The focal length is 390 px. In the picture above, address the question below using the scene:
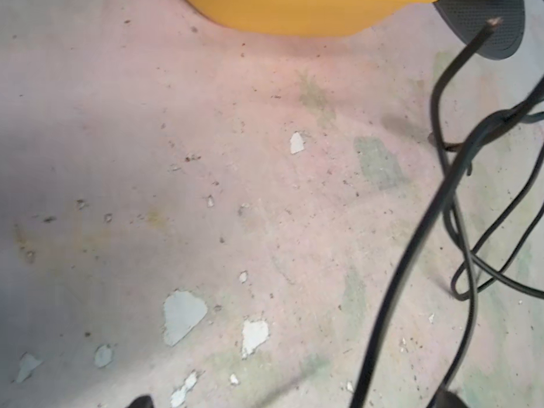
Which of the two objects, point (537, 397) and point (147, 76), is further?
point (537, 397)

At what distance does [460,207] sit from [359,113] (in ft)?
0.363

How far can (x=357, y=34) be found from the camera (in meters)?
0.254

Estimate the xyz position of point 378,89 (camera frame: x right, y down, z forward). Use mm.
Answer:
(72, -72, 257)

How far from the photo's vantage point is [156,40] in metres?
0.180

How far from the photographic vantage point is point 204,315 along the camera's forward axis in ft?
0.570

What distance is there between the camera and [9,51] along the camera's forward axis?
15.0 cm

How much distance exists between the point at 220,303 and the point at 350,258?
8.1 centimetres

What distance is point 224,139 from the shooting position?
191mm

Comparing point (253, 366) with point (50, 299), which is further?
point (253, 366)

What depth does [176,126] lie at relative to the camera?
7.04 inches

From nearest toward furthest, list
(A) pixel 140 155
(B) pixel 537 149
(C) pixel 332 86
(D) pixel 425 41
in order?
(A) pixel 140 155 < (C) pixel 332 86 < (D) pixel 425 41 < (B) pixel 537 149

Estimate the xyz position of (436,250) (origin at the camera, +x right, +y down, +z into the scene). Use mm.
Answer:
(112, 30, 264)

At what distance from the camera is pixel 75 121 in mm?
158

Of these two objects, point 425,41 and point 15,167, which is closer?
point 15,167

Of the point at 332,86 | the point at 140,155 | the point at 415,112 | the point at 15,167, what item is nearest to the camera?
the point at 15,167

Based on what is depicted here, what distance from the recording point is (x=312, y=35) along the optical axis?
0.726ft

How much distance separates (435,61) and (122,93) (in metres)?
0.242

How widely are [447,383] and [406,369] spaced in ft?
0.118

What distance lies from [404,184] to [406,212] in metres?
0.017

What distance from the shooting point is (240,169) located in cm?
19.3

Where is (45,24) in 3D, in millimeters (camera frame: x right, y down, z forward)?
(-89, -66, 157)

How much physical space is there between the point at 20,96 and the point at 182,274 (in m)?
0.088
